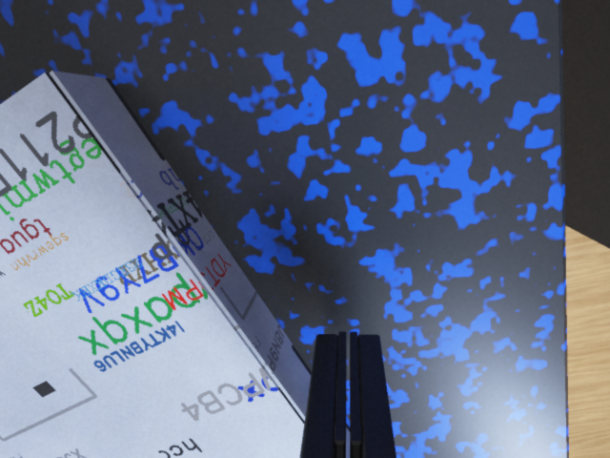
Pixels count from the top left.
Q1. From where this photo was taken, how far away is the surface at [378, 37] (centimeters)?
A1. It's roughly 8.2 centimeters from the lens.

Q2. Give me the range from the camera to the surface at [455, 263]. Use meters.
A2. The camera is 0.098 meters from the surface at [455, 263].

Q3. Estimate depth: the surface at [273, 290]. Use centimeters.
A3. Maybe 10.9 centimeters.

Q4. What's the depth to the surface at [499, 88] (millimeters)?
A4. Approximately 82 millimeters.

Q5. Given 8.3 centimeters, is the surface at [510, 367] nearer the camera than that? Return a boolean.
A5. false

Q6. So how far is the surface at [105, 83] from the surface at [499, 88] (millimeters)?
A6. Approximately 99 millimeters.

